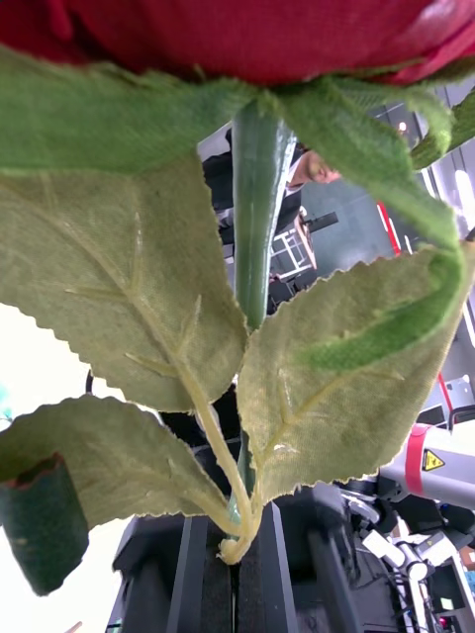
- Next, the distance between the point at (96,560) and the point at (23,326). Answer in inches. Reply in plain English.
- From the point at (96,560) to the point at (23,326) it is 12.4 inches.
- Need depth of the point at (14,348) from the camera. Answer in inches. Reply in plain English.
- By my estimate, the point at (14,348) is 19.3 inches from the camera.
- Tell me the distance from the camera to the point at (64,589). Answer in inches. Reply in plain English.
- The depth of the point at (64,589) is 17.1 inches.
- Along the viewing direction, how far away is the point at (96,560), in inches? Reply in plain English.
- Looking through the camera, the point at (96,560) is about 19.2 inches away.
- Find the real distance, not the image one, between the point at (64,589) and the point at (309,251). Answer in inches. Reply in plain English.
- Measured point to point, the point at (64,589) and the point at (309,251) are 183.9 inches apart.
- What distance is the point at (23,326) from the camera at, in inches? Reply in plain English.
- The distance from the camera to the point at (23,326) is 20.3 inches.
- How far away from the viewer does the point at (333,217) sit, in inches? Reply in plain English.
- From the viewpoint of this photo, the point at (333,217) is 193.5 inches away.
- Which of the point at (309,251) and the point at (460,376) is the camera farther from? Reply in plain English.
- Comparing the point at (309,251) with the point at (460,376), the object at greater depth is the point at (460,376).
